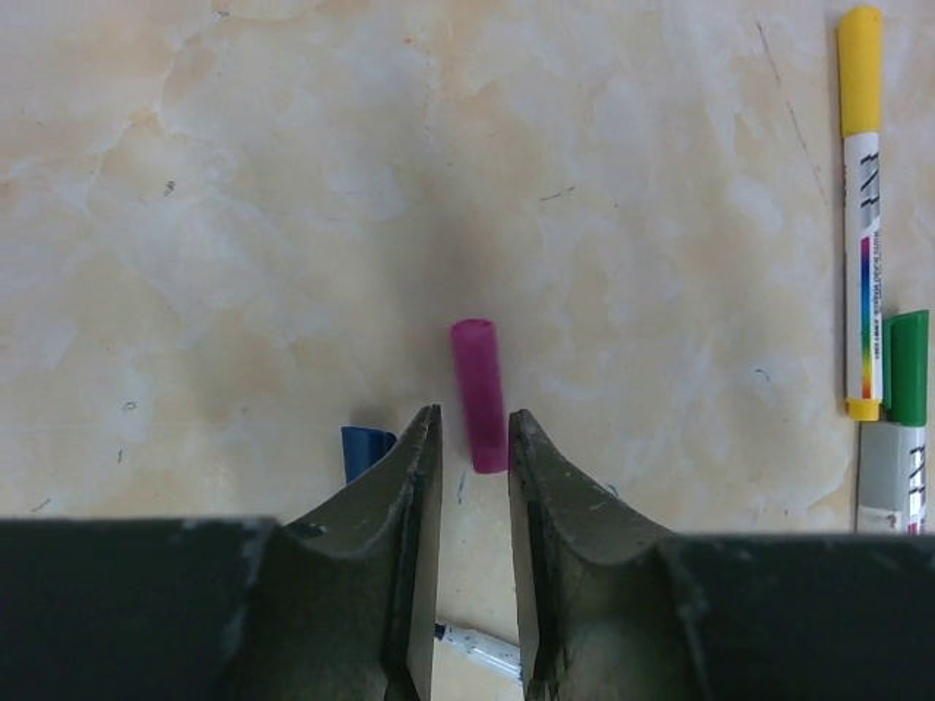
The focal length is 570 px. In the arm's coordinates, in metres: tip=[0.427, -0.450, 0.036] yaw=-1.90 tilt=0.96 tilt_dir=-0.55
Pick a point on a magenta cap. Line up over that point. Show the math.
Magenta cap: at (472, 335)
Going straight down, the gripper lands at: (468, 422)
Gap right in the picture ≈ 0.000 m
Gap up in the picture ≈ 0.024 m
Picture right, in the arm's axes = (cos(yaw), sin(yaw)) = (cos(-1.90), sin(-1.90)) = (-0.323, -0.946)
Picture up, in the arm's axes = (-sin(yaw), cos(yaw)) = (0.946, -0.323)
Move = gap right · picture right + gap up · picture up = 0.000 · (-0.323, -0.946) + 0.024 · (0.946, -0.323) = (0.023, -0.008) m
Goal = tip + move = (0.427, -0.450) + (0.023, -0.008) = (0.450, -0.458) m
Distance to move = √(0.023² + (-0.008)²) = 0.024 m
Lined up already (within 0.02 m)? 0.024 ≥ 0.02, so no
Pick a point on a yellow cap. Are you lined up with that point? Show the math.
Yellow cap: at (862, 25)
Going straight down, the gripper lands at: (468, 422)
Gap right in the picture ≈ 0.138 m
Gap up in the picture ≈ 0.132 m
Picture right, in the arm's axes = (cos(yaw), sin(yaw)) = (cos(-1.90), sin(-1.90)) = (-0.323, -0.946)
Picture up, in the arm's axes = (-sin(yaw), cos(yaw)) = (0.946, -0.323)
Move = gap right · picture right + gap up · picture up = 0.138 · (-0.323, -0.946) + 0.132 · (0.946, -0.323) = (0.080, -0.173) m
Goal = tip + move = (0.427, -0.450) + (0.080, -0.173) = (0.507, -0.623) m
Distance to move = √(0.080² + (-0.173)²) = 0.191 m
Lined up (within 0.02 m)? 0.191 ≥ 0.02, so no
